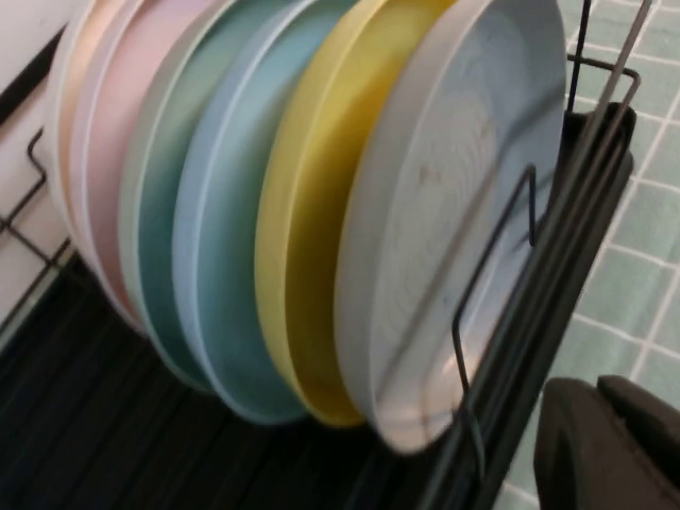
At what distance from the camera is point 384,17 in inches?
9.49

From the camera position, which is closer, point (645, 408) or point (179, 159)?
point (645, 408)

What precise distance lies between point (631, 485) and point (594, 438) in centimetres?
1.1

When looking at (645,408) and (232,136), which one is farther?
(232,136)

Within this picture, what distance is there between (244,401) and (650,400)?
0.19 m

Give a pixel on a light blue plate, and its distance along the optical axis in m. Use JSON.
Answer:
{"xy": [222, 255], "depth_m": 0.238}

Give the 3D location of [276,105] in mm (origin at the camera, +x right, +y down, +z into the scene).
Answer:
(-24, -58, 240)

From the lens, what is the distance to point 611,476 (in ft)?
0.27

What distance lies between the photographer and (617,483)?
0.262 ft

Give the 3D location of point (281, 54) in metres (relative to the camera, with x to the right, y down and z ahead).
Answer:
(-0.023, -0.077, 0.243)

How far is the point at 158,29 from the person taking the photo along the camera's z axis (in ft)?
0.87

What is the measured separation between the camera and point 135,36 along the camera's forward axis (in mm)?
261

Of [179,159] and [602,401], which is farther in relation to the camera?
[179,159]

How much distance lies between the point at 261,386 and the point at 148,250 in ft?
0.25

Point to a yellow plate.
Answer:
(318, 214)

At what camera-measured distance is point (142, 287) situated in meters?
0.25

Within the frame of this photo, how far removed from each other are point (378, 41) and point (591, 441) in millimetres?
188

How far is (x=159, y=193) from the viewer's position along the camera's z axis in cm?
23.9

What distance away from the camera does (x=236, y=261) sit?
0.798ft
